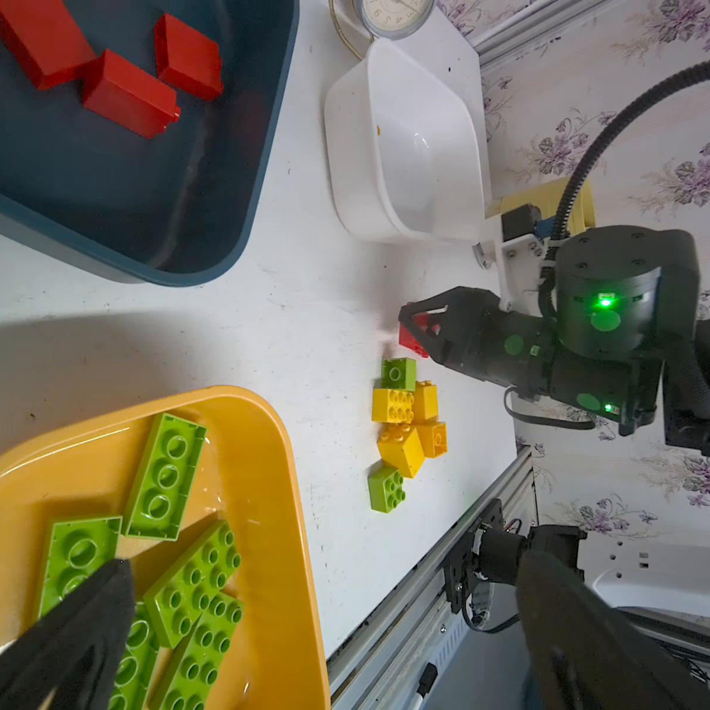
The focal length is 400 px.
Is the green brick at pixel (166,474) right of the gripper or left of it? It's left for the green brick at pixel (166,474).
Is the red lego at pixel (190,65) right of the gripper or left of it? It's left for the red lego at pixel (190,65).
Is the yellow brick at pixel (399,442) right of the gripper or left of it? It's right for the yellow brick at pixel (399,442).
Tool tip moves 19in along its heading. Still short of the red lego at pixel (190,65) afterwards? nope
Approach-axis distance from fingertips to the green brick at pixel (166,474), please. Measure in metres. 0.123m ahead.
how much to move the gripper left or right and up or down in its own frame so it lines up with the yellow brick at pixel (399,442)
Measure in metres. Go 0.074m right and 0.173m down.
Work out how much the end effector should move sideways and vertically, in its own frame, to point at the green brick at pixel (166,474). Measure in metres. Move 0.096m left and 0.082m down.
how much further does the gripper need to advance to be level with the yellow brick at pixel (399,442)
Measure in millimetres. 262mm.
